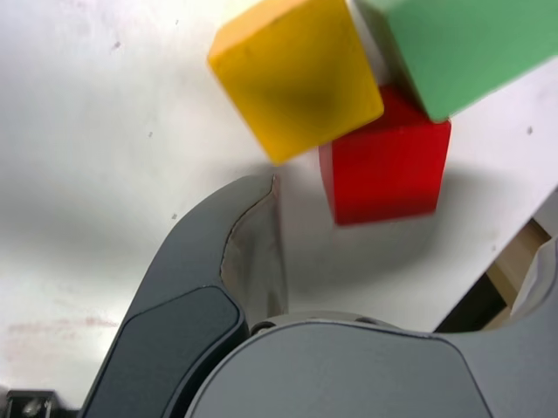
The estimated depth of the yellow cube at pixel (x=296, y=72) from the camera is 9.8 centimeters.
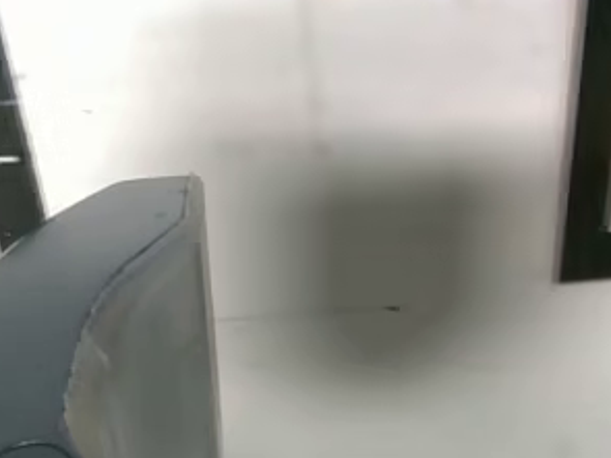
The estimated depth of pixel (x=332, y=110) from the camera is 25.7 centimeters.
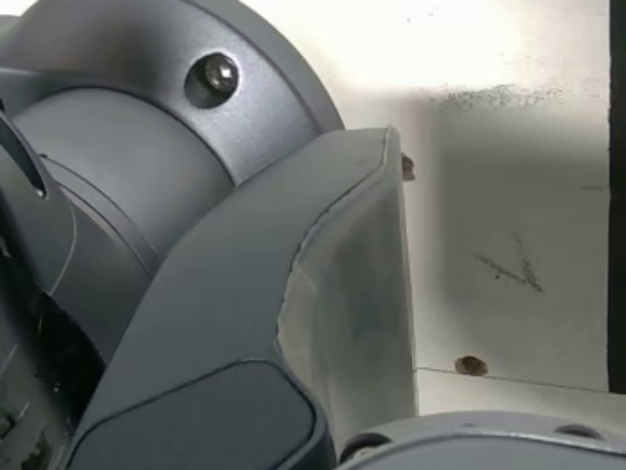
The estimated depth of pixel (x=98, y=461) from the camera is 7.1 centimeters.
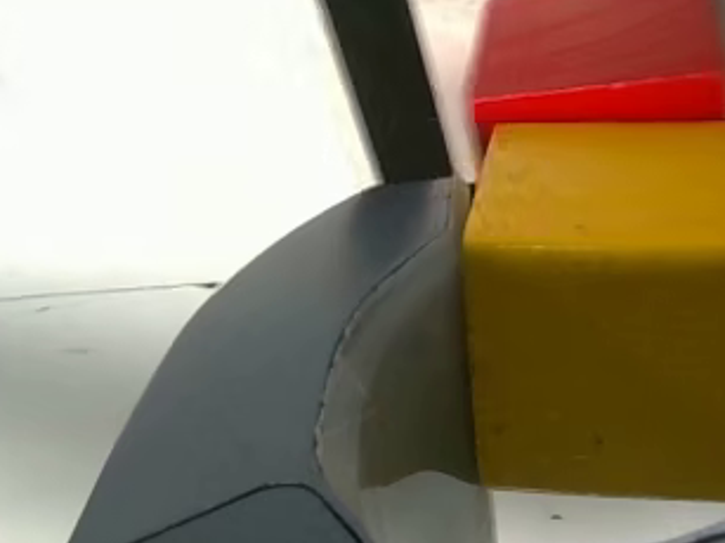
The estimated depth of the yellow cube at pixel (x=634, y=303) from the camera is 10.3 centimeters.
